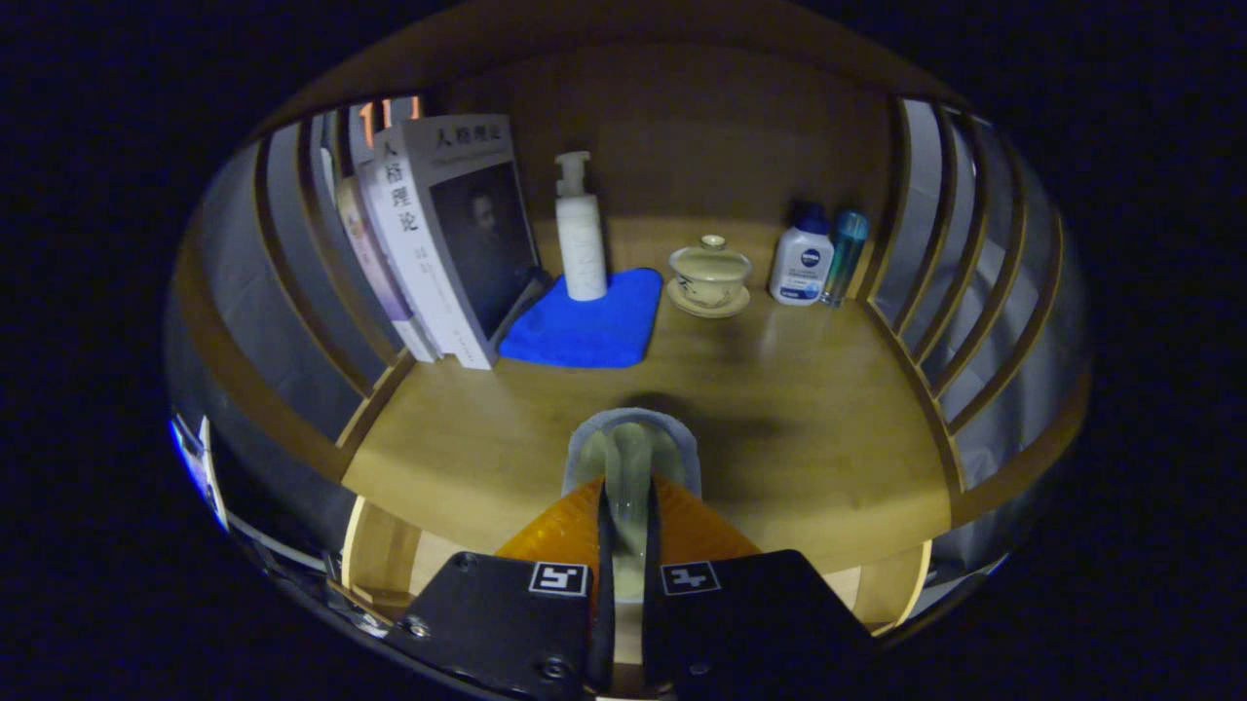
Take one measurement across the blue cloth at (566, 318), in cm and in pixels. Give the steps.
Real size ≈ 12.9 cm
Edges: (519, 318), (654, 318)
Size in pixels = 654 - 519 = 135 px
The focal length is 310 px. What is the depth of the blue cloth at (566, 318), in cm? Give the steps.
Distance = focal length · real size / size in pixels = 310 · 12.9 / 135 = 29.6 cm
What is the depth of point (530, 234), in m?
0.331
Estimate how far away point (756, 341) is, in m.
0.289
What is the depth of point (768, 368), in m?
0.260
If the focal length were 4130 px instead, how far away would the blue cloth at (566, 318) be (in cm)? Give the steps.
Distance = focal length · real size / size in pixels = 4130 · 12.9 / 135 = 394.6 cm
